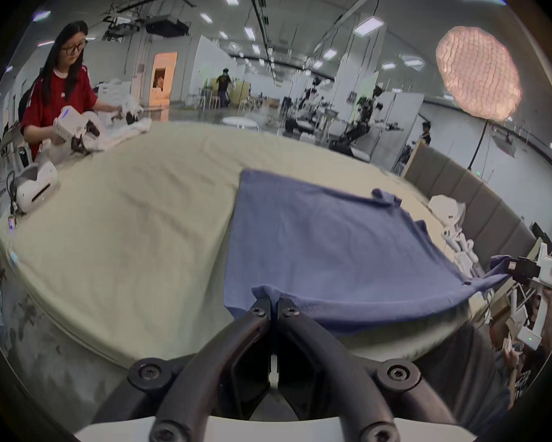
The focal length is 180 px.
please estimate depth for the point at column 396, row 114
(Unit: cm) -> 244.3 centimeters from the camera.
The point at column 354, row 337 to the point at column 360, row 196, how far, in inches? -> Straight line: 17.9 inches.
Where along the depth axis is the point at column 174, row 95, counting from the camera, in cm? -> 482.7 centimeters, roughly.
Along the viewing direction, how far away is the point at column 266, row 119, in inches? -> Maybe 191.3 inches.
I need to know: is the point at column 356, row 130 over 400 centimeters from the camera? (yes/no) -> No.
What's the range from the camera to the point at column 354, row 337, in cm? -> The depth is 18.9 centimeters.
